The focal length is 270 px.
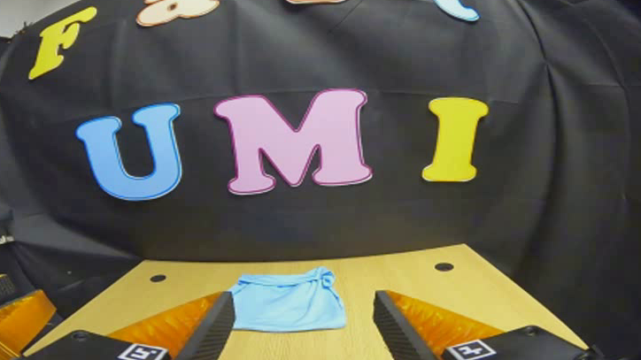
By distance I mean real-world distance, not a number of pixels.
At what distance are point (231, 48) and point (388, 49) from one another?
1.226ft

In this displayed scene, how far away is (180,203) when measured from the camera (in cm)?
67.6

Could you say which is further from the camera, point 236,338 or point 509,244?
point 509,244

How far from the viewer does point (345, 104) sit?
2.018 ft

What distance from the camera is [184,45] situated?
0.504m

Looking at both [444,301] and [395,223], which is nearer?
[444,301]

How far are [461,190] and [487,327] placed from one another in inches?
29.86

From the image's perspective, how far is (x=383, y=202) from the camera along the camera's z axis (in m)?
0.738

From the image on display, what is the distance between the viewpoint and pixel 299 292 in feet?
2.145

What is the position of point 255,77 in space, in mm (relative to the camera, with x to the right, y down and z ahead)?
(-144, -273, 564)

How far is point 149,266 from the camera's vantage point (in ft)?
2.449

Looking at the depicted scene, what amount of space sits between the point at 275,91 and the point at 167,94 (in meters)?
0.271

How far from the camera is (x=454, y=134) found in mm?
669

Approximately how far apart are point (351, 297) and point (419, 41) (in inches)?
30.55

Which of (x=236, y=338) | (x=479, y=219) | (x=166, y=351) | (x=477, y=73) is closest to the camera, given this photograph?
(x=166, y=351)

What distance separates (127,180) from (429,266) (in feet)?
3.102

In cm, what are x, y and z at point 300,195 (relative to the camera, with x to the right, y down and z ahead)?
(-5.2, 4.4, 70.4)

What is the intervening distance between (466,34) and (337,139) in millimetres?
551

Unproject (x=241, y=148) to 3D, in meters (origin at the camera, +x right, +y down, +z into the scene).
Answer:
(-0.190, -0.090, 0.629)

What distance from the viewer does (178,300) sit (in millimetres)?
591

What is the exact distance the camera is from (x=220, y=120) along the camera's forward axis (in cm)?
59.5

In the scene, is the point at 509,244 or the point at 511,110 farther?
the point at 509,244

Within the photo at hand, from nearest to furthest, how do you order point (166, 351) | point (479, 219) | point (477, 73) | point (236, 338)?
point (166, 351)
point (236, 338)
point (477, 73)
point (479, 219)
